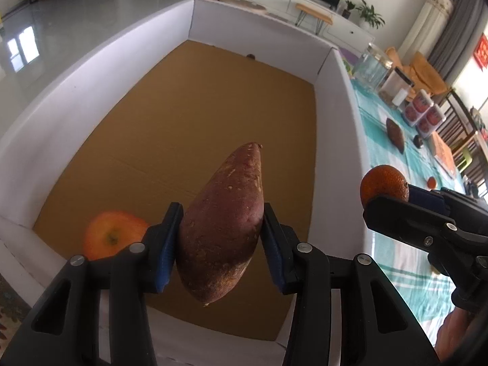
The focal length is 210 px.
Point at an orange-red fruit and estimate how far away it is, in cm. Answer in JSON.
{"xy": [110, 235], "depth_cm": 12.8}
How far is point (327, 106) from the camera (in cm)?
28.8
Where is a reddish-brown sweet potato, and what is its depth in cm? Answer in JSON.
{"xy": [221, 221], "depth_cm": 9.1}
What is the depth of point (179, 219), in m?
0.102
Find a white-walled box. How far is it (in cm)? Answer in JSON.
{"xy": [63, 99], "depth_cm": 15.9}
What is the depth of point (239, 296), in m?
0.165
